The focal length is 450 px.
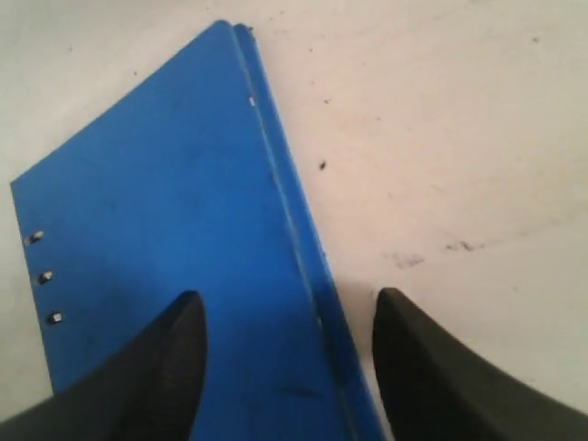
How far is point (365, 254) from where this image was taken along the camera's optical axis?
12.7cm

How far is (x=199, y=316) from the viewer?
10.8 centimetres

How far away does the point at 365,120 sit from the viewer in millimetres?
127

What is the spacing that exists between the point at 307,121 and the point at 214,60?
44 millimetres

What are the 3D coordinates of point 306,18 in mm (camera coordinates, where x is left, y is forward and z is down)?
(-4, 138, -55)

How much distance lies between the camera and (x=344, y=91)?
5.15 inches

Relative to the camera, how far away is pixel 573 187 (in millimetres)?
98

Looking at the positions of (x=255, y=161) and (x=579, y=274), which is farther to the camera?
(x=255, y=161)

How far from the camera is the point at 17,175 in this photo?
0.26 m

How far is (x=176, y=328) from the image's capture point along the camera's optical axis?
0.09 meters

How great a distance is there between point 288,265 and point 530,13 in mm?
89

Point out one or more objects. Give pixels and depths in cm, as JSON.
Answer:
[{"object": "blue binder", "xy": [175, 239], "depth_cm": 16.6}]

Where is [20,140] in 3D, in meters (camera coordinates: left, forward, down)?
(0.149, 0.251, -0.034)

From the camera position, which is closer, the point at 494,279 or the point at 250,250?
the point at 494,279

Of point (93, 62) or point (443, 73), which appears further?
point (93, 62)

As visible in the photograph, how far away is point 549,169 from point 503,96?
20 mm

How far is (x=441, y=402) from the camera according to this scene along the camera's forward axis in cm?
7.7

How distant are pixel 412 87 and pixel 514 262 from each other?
0.05 meters
